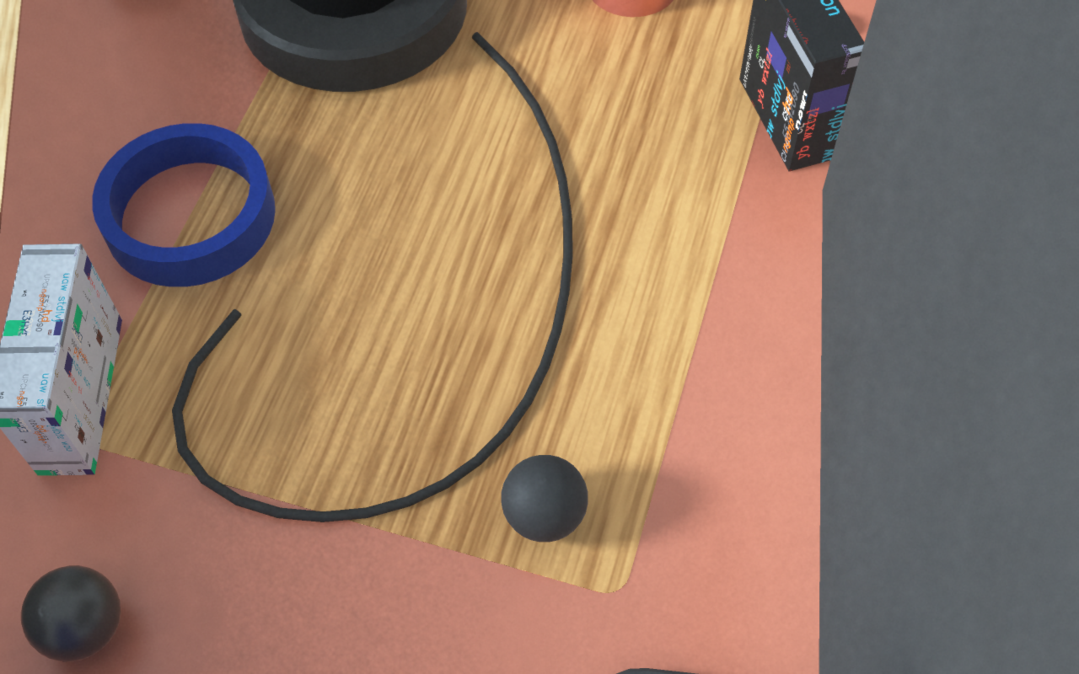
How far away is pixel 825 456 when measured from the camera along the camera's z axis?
493 mm

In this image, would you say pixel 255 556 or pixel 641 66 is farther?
pixel 641 66

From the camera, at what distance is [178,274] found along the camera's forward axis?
70.2cm

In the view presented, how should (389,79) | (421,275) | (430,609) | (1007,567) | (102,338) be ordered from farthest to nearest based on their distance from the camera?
(389,79)
(421,275)
(102,338)
(430,609)
(1007,567)

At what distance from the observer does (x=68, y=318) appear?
2.043 ft

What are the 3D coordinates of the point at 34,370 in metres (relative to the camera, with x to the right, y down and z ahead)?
(-0.232, 0.015, 0.604)

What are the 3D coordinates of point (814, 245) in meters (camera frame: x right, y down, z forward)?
(0.151, -0.050, 0.723)

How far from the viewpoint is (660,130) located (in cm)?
76.6

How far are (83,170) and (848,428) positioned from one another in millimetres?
495

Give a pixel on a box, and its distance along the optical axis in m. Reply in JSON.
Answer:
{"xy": [801, 74], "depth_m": 0.693}

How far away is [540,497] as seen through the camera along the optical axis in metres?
0.60

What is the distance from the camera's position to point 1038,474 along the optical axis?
241mm

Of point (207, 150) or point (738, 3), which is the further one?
point (738, 3)

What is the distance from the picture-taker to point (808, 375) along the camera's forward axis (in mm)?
681

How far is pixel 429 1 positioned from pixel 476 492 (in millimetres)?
303

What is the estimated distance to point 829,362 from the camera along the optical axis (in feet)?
1.66

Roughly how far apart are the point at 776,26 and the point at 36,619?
47.2 centimetres

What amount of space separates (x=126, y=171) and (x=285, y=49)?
115 mm

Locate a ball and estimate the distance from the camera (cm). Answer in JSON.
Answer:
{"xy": [71, 613], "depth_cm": 57.7}
